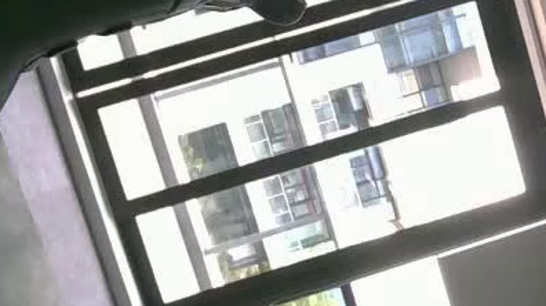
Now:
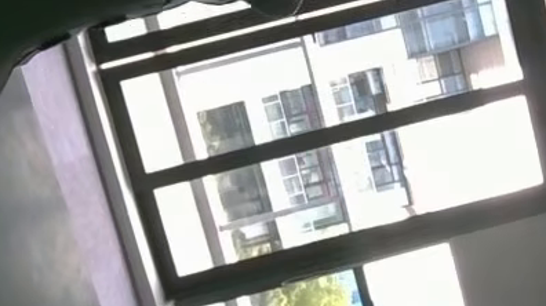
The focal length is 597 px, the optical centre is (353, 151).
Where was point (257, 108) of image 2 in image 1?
[239, 128]
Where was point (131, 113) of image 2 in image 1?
[110, 140]
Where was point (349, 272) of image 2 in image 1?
[338, 290]
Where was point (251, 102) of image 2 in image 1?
[233, 123]
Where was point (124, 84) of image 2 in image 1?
[102, 112]
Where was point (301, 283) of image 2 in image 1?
[291, 303]
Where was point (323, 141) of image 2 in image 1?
[307, 159]
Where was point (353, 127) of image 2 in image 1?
[336, 144]
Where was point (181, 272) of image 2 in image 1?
[167, 298]
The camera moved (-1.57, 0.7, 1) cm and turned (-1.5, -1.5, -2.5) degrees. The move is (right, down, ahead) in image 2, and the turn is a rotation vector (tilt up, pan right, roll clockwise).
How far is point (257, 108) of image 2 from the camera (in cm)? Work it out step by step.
In image 1: (239, 128)
Lens distortion: small
Without the rotation = (239, 128) rotated by (1.5, 1.5, 2.5) degrees = (256, 108)
Parallax in x = 256 - 257 = -1 px, too small to triangulate
Depth by eye ≈ 396.9 cm
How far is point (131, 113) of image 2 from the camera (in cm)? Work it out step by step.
In image 1: (110, 140)
Lens distortion: small
Without the rotation = (110, 140) rotated by (1.5, 1.5, 2.5) degrees = (129, 114)
Parallax in x = 129 - 131 = -2 px, too small to triangulate
Depth by eye ≈ 390.7 cm
